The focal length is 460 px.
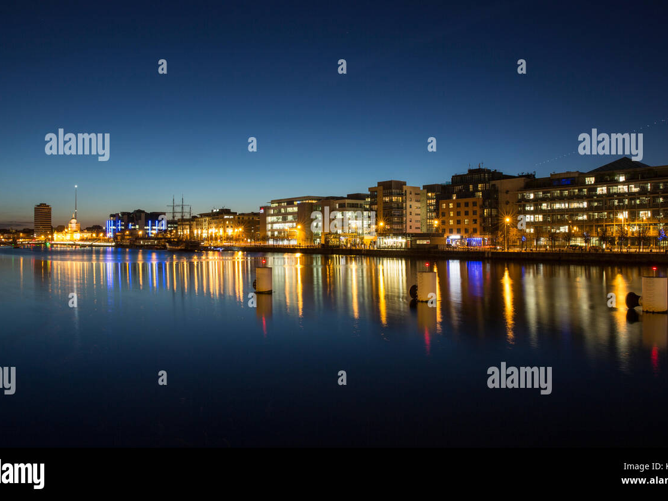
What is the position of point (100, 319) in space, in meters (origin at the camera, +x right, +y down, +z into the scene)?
(-10.10, 3.01, 20.23)

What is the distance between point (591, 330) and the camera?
16.2 metres

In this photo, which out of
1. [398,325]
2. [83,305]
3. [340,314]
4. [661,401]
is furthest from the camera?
[83,305]

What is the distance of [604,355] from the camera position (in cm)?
1250

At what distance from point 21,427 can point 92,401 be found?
4.59 feet

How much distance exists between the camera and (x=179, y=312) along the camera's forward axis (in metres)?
21.8

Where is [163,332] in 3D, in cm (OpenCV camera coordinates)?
(-627, 302, 1716)

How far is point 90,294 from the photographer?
30.0 m

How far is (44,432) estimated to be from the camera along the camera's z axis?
824 centimetres

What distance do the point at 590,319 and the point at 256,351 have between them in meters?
13.3

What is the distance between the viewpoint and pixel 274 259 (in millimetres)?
79591

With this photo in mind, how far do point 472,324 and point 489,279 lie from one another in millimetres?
20861

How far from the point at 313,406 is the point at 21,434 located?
16.9 ft

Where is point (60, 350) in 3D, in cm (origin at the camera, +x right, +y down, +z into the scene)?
(-852, 312, 1457)

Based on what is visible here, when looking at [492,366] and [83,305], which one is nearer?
[492,366]

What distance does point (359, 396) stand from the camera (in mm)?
9663

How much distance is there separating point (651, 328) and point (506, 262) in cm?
4705

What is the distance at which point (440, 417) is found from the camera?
27.8 ft

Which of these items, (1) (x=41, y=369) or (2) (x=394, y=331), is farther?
(2) (x=394, y=331)

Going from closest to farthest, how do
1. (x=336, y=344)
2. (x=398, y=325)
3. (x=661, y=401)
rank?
1. (x=661, y=401)
2. (x=336, y=344)
3. (x=398, y=325)

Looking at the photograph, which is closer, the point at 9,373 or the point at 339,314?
the point at 9,373

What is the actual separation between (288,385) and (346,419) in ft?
7.91

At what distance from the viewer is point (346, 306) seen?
2319 cm
